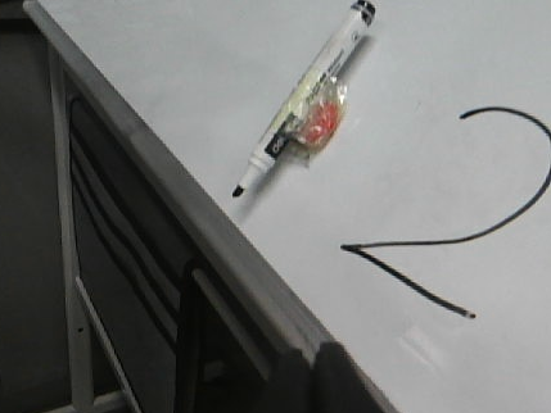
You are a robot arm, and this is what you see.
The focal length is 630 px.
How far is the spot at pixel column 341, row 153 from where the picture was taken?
35.6cm.
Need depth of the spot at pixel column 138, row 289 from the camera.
67.5cm.
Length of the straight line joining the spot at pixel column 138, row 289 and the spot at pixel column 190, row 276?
18.3cm.
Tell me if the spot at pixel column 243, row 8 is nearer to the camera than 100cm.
Yes.
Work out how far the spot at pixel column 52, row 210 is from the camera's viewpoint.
104.5cm.
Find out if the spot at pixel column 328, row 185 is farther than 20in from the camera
No.
